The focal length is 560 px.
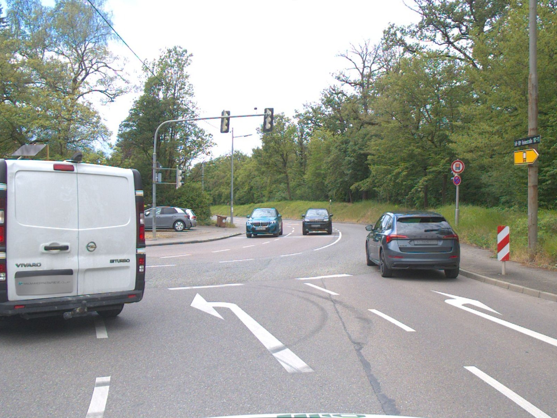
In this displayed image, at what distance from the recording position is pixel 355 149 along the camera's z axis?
2617 inches

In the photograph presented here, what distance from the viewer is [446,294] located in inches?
400

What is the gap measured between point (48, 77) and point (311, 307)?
37463 millimetres

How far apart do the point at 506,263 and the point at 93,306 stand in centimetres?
1137

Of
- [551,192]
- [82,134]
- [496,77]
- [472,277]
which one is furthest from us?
[82,134]

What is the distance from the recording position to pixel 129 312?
21.9 ft

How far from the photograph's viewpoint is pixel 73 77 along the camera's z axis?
4443 cm

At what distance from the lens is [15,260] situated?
586cm

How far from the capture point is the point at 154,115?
4666cm

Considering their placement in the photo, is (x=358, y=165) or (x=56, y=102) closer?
(x=56, y=102)

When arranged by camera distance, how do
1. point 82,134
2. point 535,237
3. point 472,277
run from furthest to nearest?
point 82,134
point 535,237
point 472,277

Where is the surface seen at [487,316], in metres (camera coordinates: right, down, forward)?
(3.00, 1.48, 8.00)

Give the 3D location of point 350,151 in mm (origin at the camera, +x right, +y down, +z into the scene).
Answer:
(8752, -6666, 68087)

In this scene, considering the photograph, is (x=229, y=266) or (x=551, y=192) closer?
(x=229, y=266)

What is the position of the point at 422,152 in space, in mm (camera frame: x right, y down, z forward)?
(11360, -4237, 44030)

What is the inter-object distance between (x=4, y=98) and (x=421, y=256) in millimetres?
34797

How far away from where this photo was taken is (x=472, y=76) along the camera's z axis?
22260 mm

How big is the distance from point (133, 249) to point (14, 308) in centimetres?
143

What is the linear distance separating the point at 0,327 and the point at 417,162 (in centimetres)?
4175

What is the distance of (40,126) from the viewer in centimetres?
3486

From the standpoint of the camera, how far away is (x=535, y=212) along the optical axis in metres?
17.6

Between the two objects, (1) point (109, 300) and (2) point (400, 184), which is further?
(2) point (400, 184)

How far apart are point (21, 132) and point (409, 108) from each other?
28920mm
